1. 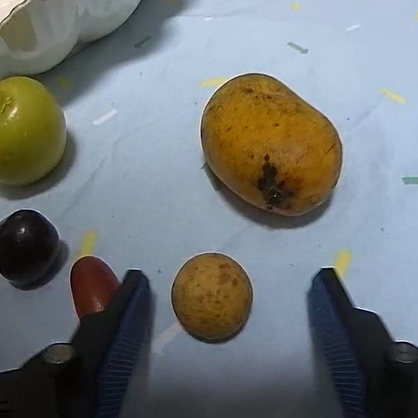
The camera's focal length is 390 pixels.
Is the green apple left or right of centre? left
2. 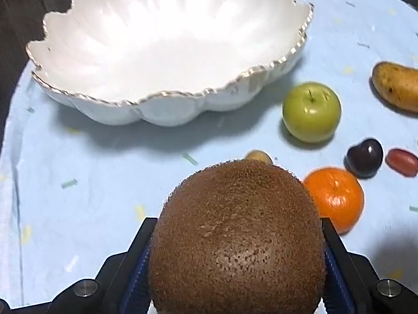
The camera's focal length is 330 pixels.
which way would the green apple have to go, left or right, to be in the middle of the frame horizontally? left
